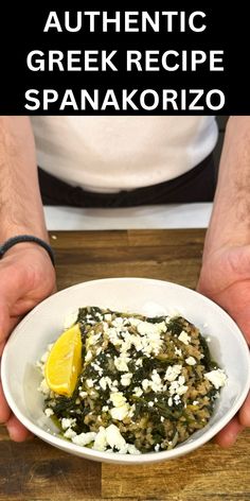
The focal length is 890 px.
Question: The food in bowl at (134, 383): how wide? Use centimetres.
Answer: 15.8cm

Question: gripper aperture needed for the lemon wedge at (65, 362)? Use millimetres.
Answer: 30mm

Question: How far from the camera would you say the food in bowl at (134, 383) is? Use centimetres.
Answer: 77.4cm

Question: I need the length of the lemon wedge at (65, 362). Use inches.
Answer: 2.5in

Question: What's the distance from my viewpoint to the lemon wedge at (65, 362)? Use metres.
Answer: 0.790m

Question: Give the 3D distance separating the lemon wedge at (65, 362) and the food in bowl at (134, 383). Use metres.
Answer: 0.065m

